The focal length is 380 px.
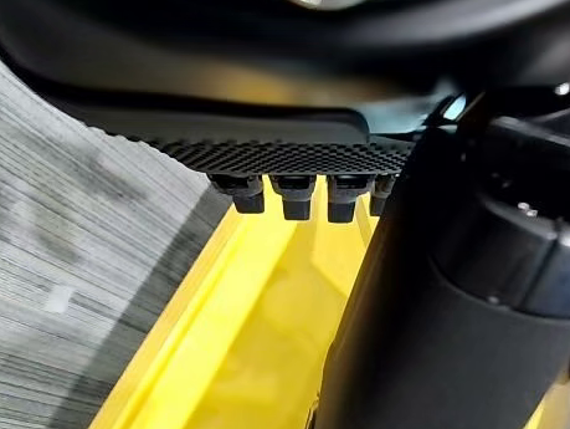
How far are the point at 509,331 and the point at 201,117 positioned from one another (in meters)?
0.062

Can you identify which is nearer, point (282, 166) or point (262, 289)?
point (282, 166)

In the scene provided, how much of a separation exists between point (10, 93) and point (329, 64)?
59.1cm

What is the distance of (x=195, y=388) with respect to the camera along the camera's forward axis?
0.528m

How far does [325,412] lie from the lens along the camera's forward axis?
82mm

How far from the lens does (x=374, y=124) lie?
6.8 centimetres

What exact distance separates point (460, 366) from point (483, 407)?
0.011 meters

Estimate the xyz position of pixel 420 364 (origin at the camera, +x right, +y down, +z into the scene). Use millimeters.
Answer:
(23, 26, 60)

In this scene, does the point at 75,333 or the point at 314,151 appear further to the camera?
the point at 75,333

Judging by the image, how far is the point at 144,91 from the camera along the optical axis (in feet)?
0.212

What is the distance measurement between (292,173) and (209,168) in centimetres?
2.2

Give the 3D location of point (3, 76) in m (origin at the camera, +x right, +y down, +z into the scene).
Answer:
(-0.345, -0.168, 0.509)

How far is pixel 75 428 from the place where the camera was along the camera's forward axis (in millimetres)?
618

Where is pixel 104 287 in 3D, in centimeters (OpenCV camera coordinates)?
(-28.6, 11.9, 62.2)

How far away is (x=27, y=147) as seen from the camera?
1.759ft

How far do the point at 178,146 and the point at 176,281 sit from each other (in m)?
0.656

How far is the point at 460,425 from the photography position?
6.3cm

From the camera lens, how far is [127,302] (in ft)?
2.129

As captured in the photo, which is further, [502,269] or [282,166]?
[282,166]

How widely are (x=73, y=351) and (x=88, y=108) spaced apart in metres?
0.653

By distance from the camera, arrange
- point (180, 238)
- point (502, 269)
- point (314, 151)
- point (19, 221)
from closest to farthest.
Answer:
point (502, 269)
point (314, 151)
point (19, 221)
point (180, 238)

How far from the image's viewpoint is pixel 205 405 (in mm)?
543

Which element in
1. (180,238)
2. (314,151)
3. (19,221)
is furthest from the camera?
(180,238)
